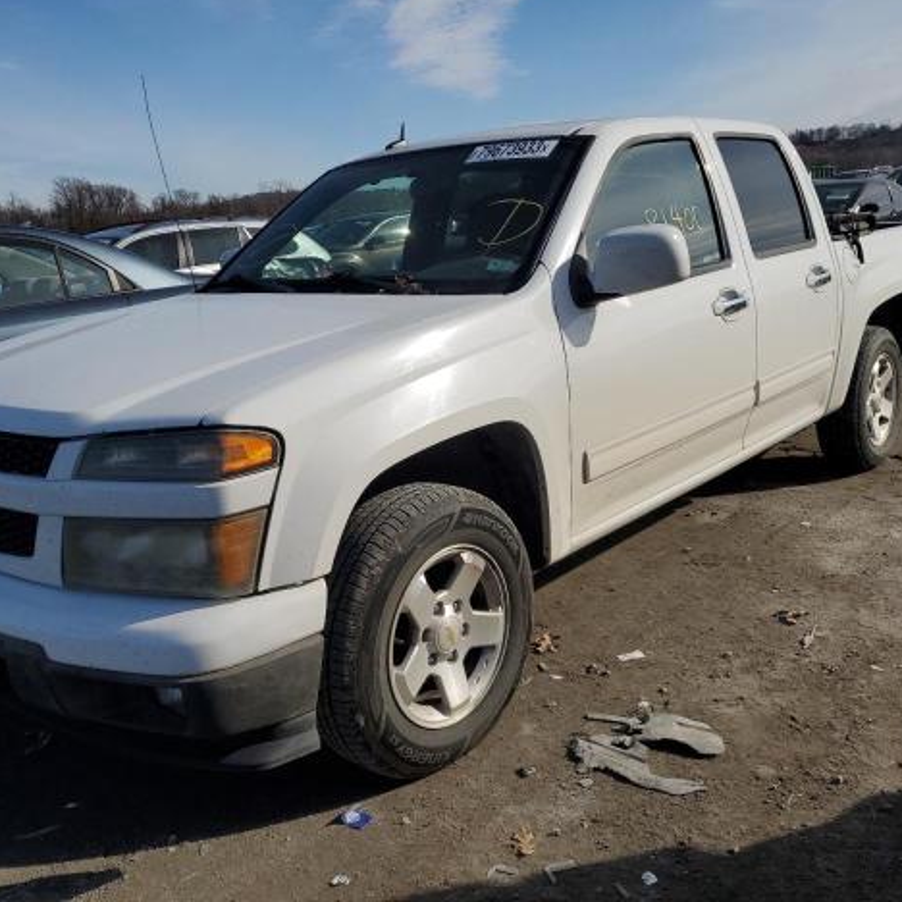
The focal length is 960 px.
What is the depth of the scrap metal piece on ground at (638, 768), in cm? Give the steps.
Opposite edges: (568, 748), (702, 790)
Actual size ≈ 39.3 cm
Apparent size = √((702 − 568)² + (790 − 748)²) = 140 px
Depth = focal length × actual size ÷ apparent size = 960 × 39.3 ÷ 140 = 269.5 cm
